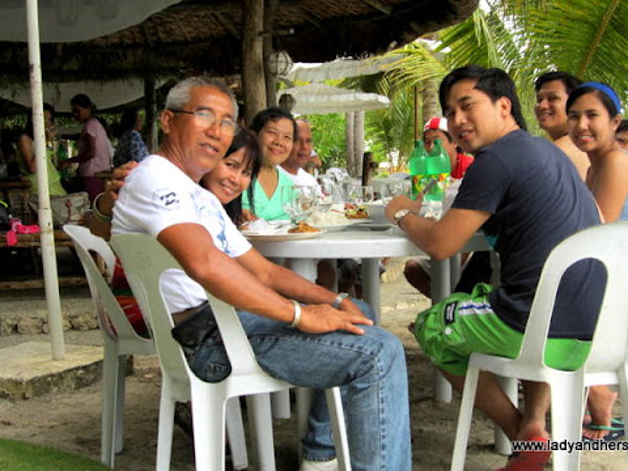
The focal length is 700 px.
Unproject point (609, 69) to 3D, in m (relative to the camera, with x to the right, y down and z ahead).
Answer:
(3.48, -1.95, 8.09)

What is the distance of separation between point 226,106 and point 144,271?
671mm

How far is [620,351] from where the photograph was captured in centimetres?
214

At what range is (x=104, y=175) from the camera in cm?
734

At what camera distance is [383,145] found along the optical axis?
85.5 ft

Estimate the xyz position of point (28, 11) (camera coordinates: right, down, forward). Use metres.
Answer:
(-1.54, -1.21, 3.86)

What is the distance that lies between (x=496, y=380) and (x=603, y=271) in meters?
0.67

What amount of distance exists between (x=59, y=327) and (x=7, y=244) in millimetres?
2323

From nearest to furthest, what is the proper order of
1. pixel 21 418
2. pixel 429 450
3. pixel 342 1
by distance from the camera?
pixel 429 450
pixel 21 418
pixel 342 1

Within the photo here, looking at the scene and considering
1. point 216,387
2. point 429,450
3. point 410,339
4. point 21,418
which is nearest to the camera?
point 216,387

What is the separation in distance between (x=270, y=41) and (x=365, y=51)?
1.23 metres

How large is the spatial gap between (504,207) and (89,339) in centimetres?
386

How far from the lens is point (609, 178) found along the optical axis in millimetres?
2886

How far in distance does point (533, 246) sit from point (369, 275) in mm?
1519

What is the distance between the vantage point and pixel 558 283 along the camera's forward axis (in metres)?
2.04

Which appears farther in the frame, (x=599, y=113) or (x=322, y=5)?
(x=322, y=5)

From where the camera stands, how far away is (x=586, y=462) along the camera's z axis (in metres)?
2.80

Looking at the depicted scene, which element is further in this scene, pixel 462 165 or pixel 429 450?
pixel 462 165

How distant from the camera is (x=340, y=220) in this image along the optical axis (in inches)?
131

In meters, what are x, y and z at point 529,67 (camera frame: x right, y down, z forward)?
(2.72, -2.12, 8.71)

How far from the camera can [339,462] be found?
7.33 ft

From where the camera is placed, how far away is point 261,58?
6.21 metres

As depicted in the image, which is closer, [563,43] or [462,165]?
[462,165]
